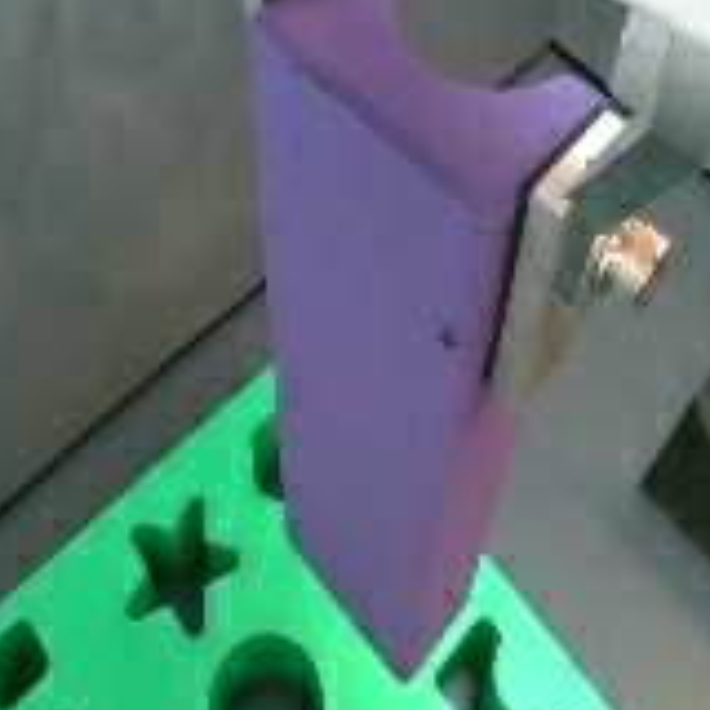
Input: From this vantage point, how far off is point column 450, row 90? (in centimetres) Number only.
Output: 12.6
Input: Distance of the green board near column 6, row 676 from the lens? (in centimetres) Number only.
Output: 33.1
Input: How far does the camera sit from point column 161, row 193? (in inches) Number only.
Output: 17.1
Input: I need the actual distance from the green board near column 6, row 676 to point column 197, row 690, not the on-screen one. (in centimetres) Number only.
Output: 9.9
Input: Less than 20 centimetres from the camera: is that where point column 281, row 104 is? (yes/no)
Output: yes
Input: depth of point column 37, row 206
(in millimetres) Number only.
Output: 392
